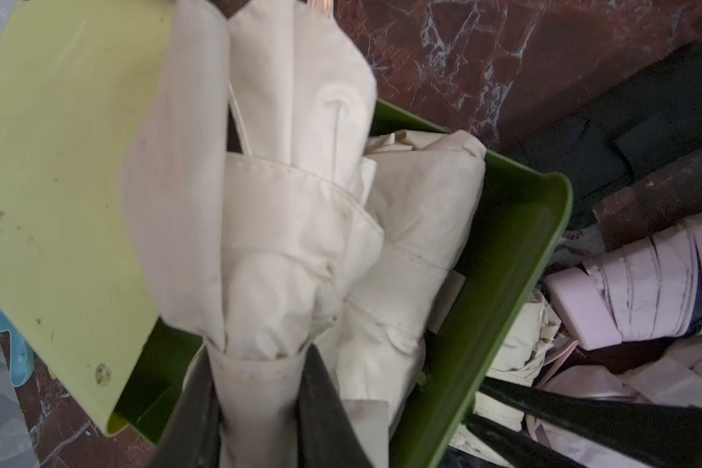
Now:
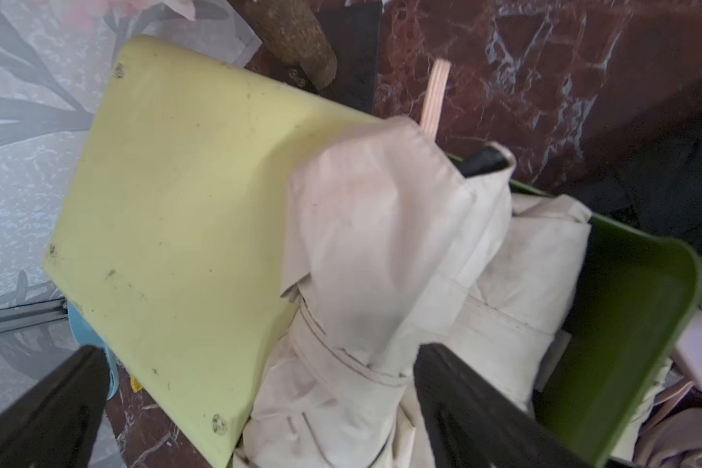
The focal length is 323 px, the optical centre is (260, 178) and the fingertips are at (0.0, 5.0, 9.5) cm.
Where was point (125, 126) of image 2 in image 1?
[28, 53]
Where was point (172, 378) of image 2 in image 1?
[57, 328]
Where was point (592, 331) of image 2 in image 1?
[483, 272]
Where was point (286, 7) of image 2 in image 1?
out of view
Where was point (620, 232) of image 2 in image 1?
[511, 168]
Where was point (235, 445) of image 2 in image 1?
[119, 397]
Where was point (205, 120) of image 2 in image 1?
[115, 45]
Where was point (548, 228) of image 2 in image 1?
[445, 160]
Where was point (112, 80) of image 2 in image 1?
[17, 3]
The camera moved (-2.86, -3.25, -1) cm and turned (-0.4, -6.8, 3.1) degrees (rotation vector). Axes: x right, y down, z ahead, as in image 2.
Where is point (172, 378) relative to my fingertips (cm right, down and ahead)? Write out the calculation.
Same point in image 1: (57, 328)
Lens distortion: small
Without the rotation = (57, 328) rotated by (0.4, 6.8, -3.1) degrees = (115, 325)
Parallax in x = 115 − 172 = -57 px
Pixels from centre = 115 − 260 = -145 px
Depth = (focal length × move right − pixels from centre × move ahead) ÷ parallax = (323 × (-2.86) − (-145) × (-1)) ÷ (-57) = (-923.78 − 145) ÷ (-57) = -1068.78 ÷ (-57) = 18.8 cm
Right of the camera ≈ -5.1 cm
Down from the camera ≈ 10.9 cm
Offset = (right, down, depth) − fingertips = (-5.1, 10.9, 18.8) − (0.0, 5.0, 9.5) = (-5.1, 5.9, 9.3) cm
Is that point where the fingertips would close? no
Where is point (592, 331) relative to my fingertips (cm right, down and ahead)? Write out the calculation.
Same point in image 1: (483, 272)
Lens distortion: small
Without the rotation = (483, 272) rotated by (0.4, 6.8, -3.1) degrees = (550, 264)
Parallax in y = 264 − 331 = -67 px
Pixels from centre = 264 − 178 = 86 px
Depth = (focal length × move down − pixels from centre × move ahead) ÷ parallax = (323 × (-3.25) − 86 × (-1)) ÷ (-67) = (-1049.75 − (-86)) ÷ (-67) = -963.75 ÷ (-67) = 14.4 cm
Right of the camera ≈ 14.9 cm
Down from the camera ≈ 6.4 cm
Offset = (right, down, depth) − fingertips = (14.9, 6.4, 14.4) − (0.0, 5.0, 9.5) = (14.9, 1.4, 4.9) cm
Is that point where the fingertips would close? no
